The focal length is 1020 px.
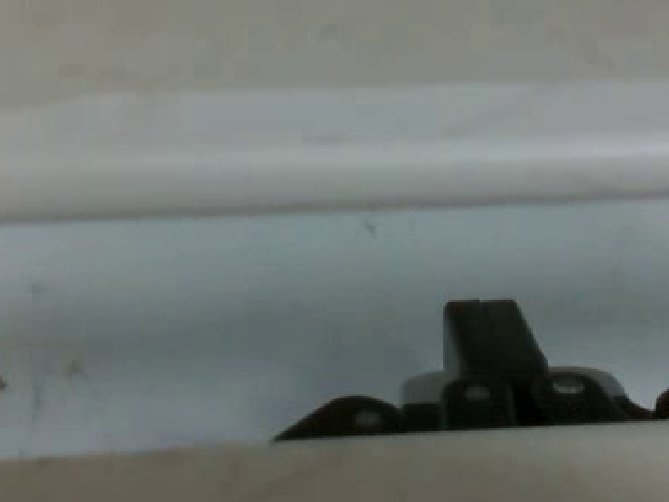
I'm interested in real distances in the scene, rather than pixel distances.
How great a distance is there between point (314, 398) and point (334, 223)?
0.04 meters

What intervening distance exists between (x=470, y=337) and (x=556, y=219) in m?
0.09

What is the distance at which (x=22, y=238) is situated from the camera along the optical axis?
0.831ft

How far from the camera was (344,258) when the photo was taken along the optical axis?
239mm

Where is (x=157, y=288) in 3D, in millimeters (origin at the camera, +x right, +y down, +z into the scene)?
(-42, 9, 240)

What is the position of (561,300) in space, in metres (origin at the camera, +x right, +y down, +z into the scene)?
(0.053, 0.012, 0.236)

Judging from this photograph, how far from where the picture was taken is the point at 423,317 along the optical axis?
0.771 ft

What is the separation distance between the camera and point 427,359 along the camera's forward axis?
23.4 centimetres

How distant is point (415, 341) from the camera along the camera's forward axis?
0.23 metres

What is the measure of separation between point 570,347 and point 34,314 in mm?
125

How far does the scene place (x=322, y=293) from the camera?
0.24 m

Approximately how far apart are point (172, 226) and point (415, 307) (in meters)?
0.06

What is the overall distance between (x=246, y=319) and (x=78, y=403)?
0.150 feet

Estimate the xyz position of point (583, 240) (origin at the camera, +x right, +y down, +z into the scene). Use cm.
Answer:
(5.9, -0.3, 24.3)

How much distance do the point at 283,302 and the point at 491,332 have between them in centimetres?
8.3

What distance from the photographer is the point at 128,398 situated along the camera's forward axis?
0.23m

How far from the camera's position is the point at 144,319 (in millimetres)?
240

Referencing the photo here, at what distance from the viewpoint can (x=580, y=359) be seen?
0.23 meters
